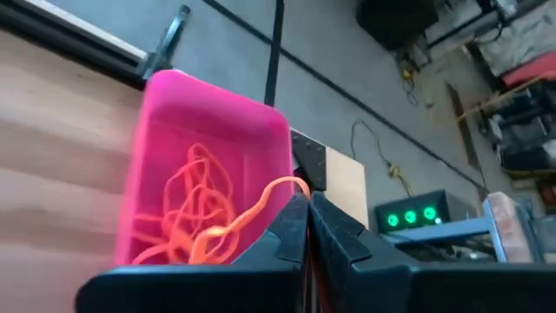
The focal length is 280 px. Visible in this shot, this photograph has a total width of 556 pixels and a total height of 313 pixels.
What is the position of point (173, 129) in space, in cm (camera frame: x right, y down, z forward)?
(-10.1, -2.6, 25.8)

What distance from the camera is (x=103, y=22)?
3.588 ft

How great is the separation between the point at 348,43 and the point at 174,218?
2737 millimetres

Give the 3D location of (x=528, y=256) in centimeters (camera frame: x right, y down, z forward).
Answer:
(83.3, 33.7, 95.0)

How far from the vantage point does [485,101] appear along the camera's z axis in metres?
5.18

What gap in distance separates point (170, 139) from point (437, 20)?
3.34 meters

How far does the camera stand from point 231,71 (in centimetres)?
152.9

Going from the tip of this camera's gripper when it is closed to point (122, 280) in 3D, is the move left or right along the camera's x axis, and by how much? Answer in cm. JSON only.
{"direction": "left", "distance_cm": 3.0}

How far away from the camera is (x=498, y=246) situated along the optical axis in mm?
995

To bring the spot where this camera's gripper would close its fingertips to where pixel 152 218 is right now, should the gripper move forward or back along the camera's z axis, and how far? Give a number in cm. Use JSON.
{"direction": "forward", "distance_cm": 11.3}

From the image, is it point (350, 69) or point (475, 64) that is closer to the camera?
point (350, 69)

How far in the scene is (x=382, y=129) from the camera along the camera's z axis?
2.46 meters

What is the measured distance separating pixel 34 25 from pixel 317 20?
247.0cm

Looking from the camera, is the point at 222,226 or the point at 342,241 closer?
the point at 342,241

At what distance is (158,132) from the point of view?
24.9 cm

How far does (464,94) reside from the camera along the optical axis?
4.67 m

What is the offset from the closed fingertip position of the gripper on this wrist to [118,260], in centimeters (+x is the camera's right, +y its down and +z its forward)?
(-12.4, 5.3, 8.3)

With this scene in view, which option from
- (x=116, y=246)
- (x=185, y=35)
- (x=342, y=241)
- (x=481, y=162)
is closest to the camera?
(x=342, y=241)

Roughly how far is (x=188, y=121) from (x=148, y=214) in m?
0.09

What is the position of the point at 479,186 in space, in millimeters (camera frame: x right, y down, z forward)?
(2577, 386, 3670)

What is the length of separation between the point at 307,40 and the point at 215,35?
0.87 m

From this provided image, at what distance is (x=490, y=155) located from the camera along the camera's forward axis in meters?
4.54

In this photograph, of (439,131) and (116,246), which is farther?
(439,131)

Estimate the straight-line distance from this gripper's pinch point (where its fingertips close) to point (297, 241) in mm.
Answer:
42

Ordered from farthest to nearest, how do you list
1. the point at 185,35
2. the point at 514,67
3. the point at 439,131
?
1. the point at 514,67
2. the point at 439,131
3. the point at 185,35

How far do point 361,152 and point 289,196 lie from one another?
195.8 centimetres

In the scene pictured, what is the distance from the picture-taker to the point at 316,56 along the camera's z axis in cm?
217.4
